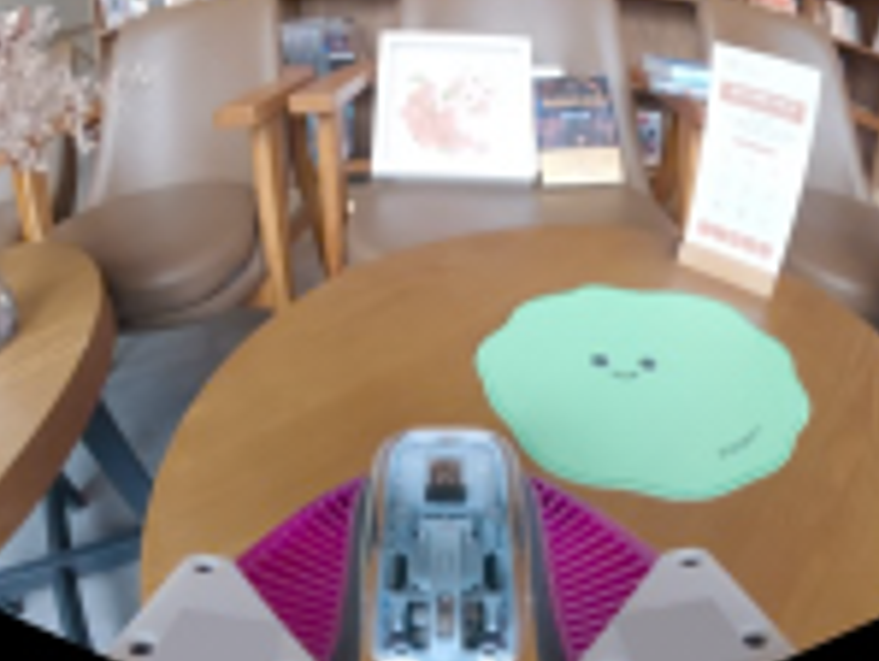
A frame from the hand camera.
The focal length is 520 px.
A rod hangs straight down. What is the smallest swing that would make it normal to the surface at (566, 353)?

1 deg

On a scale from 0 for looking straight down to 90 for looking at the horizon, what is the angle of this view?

52 deg

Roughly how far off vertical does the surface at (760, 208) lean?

1 deg

